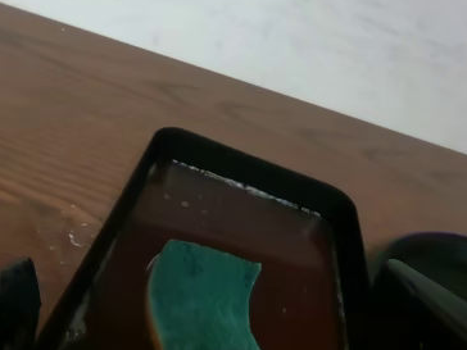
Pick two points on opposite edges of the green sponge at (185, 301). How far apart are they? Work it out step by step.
Actual size ≈ 6.3 cm
Edge pixels: (148, 301), (249, 301)
Size in the image = 249 - 148 = 101 px
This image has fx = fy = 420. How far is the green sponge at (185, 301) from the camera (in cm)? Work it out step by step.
Distance = focal length · actual size / size in the image = 420 · 6.3 / 101 = 26.2 cm
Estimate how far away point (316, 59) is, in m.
0.574
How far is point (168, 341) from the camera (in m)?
0.227
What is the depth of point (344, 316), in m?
0.301
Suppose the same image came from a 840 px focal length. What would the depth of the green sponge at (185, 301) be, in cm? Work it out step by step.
Distance = focal length · actual size / size in the image = 840 · 6.3 / 101 = 52.4 cm
